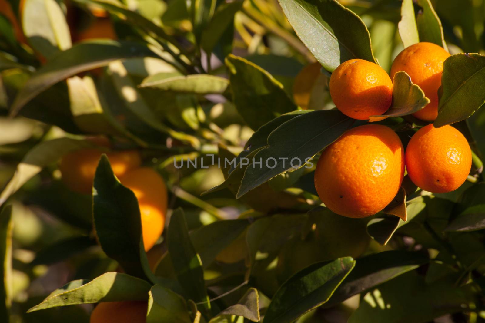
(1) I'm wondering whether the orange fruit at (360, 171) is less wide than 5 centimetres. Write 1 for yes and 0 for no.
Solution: 1
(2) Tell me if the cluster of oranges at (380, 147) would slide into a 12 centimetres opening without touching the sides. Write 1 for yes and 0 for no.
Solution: 1
